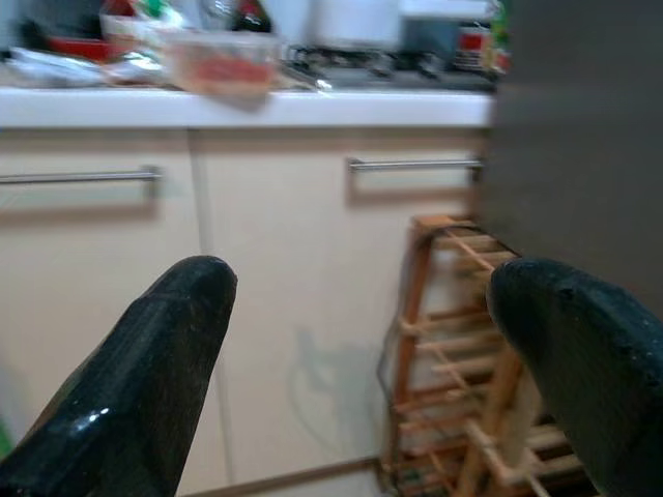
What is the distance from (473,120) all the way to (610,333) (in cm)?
52.9

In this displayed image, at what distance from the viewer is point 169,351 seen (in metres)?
0.07

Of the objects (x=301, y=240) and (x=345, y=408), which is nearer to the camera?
(x=301, y=240)

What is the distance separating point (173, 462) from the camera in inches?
2.73

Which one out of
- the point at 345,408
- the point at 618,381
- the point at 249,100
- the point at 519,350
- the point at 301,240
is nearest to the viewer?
the point at 618,381

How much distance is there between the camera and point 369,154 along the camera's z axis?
1.798 feet

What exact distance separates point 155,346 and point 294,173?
48.1 centimetres

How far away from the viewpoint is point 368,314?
66.2 cm

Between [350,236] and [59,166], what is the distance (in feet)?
1.20

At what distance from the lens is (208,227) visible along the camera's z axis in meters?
0.54

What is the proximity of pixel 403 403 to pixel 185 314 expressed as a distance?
2.441ft

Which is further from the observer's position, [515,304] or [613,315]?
[515,304]

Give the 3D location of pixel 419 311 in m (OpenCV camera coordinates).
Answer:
(0.142, 0.109, 0.666)

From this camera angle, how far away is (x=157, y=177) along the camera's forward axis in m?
0.49

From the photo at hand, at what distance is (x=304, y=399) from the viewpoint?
0.71 m

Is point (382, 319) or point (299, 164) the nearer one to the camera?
point (299, 164)

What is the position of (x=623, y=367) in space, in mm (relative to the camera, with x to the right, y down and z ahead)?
(45, 19, 63)

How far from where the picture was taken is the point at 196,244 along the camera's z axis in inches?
21.33

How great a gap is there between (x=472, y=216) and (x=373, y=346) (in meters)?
0.26

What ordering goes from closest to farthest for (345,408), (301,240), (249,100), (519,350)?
(519,350)
(249,100)
(301,240)
(345,408)

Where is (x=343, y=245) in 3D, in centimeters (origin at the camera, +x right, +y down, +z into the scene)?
(1.9, 0.5, 60.1)

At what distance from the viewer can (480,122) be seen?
1.802 ft

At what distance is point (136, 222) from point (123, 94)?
0.15 meters
